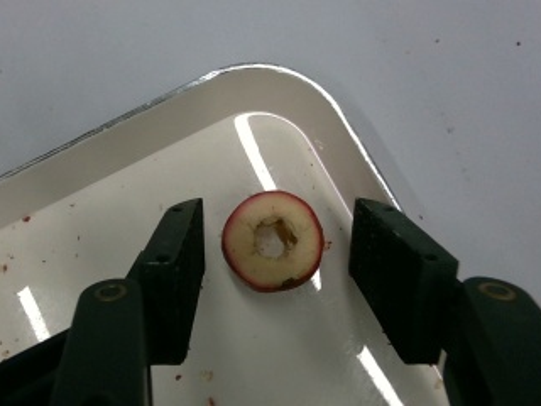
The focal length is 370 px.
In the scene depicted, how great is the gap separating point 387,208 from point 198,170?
0.211ft

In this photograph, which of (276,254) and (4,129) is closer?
(276,254)

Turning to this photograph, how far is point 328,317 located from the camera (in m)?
0.116

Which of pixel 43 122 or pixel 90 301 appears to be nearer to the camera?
pixel 90 301

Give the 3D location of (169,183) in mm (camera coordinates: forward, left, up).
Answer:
(124, 35, 7)

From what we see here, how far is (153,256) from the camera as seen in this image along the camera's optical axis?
2.72 inches

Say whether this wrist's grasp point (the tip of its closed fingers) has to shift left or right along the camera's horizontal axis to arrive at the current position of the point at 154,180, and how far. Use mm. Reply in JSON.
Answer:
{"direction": "left", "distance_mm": 41}

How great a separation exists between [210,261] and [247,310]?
2.0 centimetres

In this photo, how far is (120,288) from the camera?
65 mm

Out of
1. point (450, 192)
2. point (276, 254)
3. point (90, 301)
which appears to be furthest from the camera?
point (450, 192)

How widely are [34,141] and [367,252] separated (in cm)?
12.2

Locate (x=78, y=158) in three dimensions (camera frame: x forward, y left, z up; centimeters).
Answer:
(11.4, 6.2, 1.4)

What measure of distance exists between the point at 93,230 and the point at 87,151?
2.7 centimetres

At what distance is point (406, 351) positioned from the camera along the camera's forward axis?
0.245ft

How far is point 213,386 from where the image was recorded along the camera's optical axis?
112mm

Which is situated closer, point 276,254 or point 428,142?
point 276,254

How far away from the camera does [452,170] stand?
0.129 meters

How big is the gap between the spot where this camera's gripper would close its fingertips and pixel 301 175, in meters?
0.022

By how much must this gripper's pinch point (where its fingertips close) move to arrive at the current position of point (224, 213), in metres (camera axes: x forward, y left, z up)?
(0.009, 0.017, 0.003)

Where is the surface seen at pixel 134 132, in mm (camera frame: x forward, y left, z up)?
(116, 44, 23)

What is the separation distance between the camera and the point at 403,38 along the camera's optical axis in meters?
0.138

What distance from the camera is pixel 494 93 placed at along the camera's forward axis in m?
0.134

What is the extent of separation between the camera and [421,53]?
5.38 inches

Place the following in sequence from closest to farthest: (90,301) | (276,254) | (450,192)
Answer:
(90,301) < (276,254) < (450,192)

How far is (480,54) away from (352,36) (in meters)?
0.046

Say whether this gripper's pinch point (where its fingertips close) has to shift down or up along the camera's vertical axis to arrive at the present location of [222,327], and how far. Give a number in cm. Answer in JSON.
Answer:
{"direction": "down", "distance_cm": 3.3}
